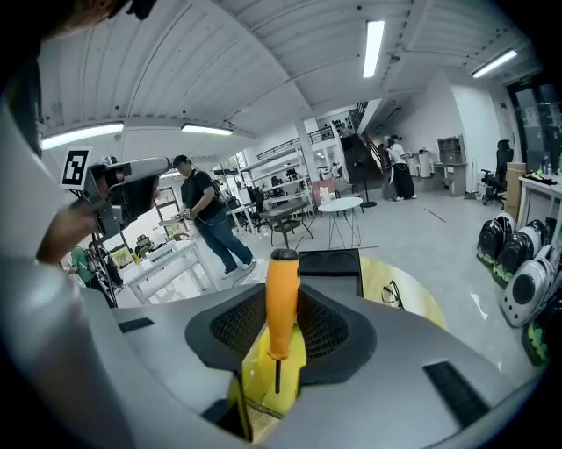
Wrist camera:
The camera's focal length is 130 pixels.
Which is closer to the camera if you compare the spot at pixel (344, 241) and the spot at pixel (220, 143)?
spot at pixel (344, 241)
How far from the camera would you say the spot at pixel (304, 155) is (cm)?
347.8
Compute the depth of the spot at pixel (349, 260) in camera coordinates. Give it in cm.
33.9
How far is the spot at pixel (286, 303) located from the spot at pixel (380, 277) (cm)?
38.2
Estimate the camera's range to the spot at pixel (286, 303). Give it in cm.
9.5
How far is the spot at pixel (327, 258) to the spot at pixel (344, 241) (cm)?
170.2
